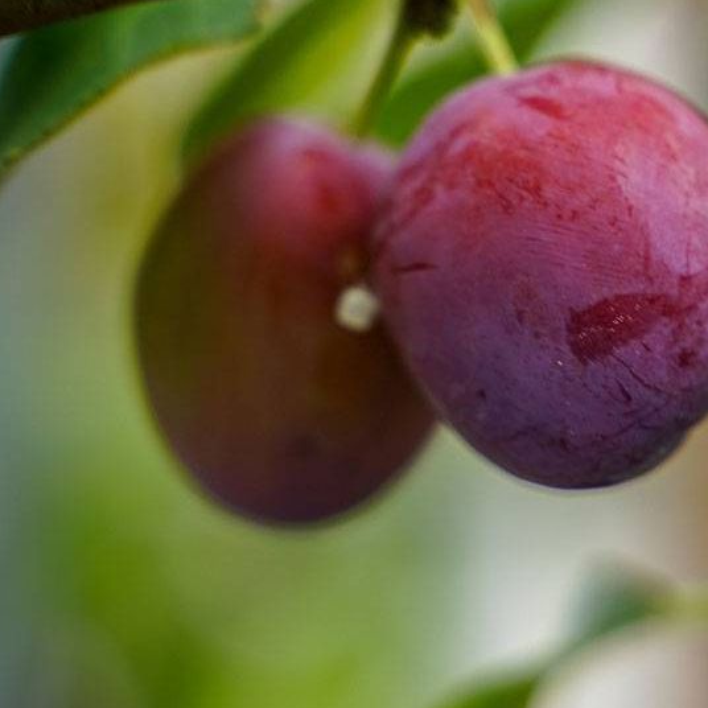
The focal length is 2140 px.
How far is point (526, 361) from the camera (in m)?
0.193
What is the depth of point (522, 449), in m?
0.196
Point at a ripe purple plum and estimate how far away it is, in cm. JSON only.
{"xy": [567, 268], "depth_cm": 19.0}
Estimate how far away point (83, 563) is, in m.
0.389
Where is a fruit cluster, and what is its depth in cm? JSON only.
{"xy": [469, 284], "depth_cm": 19.3}
